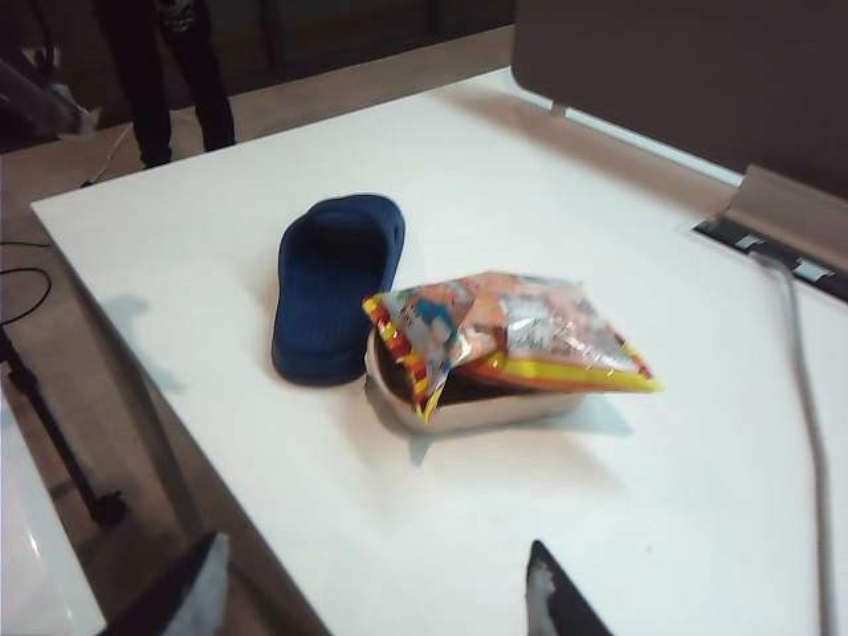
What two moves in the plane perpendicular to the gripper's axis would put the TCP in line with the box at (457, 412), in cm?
The gripper should go 2.2 centimeters right and 20.0 centimeters down.
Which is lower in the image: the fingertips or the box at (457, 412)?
In the image, the fingertips appear lower than the box at (457, 412).
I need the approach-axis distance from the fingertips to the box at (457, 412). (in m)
0.267 meters ahead.
